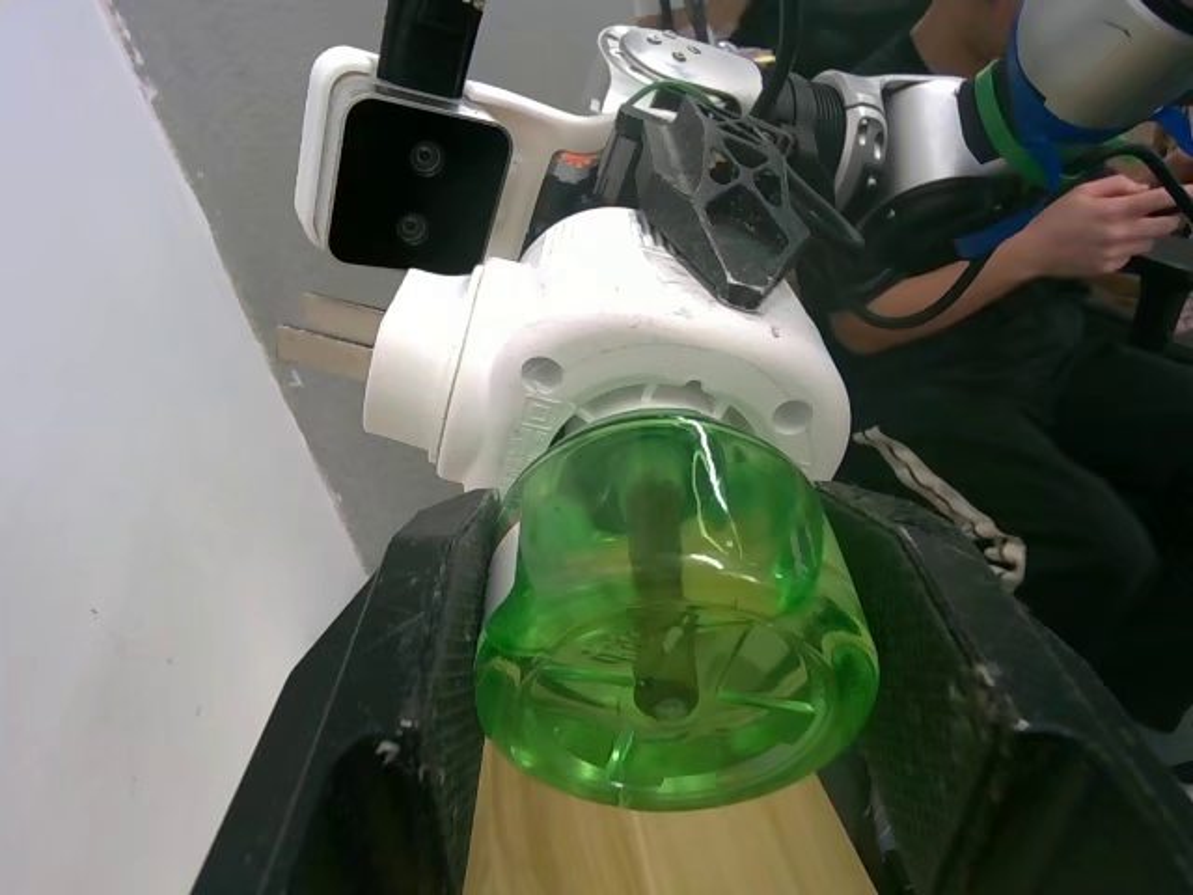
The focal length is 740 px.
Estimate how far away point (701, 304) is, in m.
0.10
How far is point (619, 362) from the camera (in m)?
0.10
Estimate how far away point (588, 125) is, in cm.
18.2
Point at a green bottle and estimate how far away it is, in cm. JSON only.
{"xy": [677, 660], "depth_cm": 7.6}
